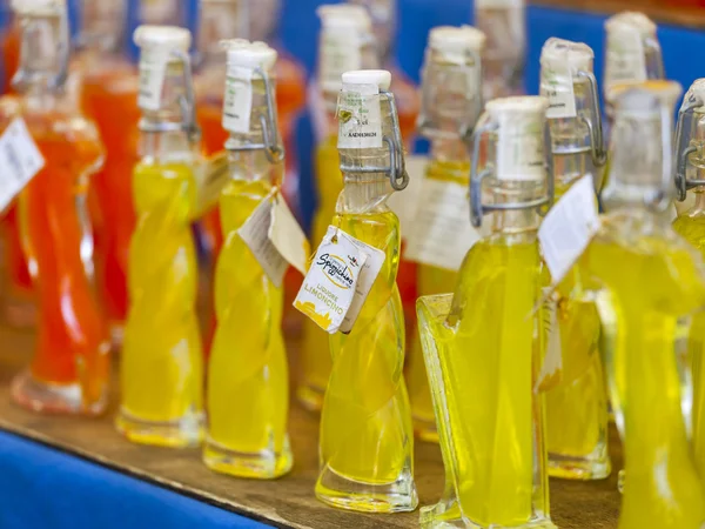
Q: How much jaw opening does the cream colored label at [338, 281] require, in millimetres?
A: 29 millimetres
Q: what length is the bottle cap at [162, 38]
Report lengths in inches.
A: 1.2 inches
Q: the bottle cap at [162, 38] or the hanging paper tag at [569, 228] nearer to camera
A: The hanging paper tag
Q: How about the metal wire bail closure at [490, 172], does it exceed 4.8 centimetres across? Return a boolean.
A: False
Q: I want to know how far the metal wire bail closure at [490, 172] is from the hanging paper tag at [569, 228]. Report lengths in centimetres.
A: 4.6 centimetres
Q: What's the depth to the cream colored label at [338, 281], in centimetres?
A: 84.9 centimetres
